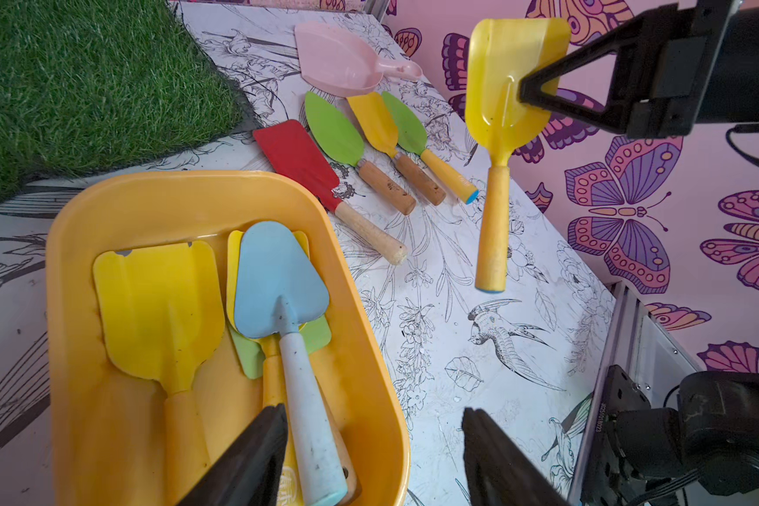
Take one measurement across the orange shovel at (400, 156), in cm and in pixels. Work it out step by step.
True size ≈ 17.3 cm
Edge pixels: (359, 95), (431, 203)
Size in the image = √((431 - 359)² + (203 - 95)²) = 130 px
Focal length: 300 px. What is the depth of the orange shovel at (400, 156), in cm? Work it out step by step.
Distance from the camera = focal length × true size / size in the image = 300 × 17.3 / 130 = 39.9 cm
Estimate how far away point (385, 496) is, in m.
0.178
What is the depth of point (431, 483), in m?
0.245
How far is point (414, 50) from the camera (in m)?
0.619
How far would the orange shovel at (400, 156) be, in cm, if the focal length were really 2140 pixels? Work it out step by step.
Distance from the camera = focal length × true size / size in the image = 2140 × 17.3 / 130 = 284.8 cm
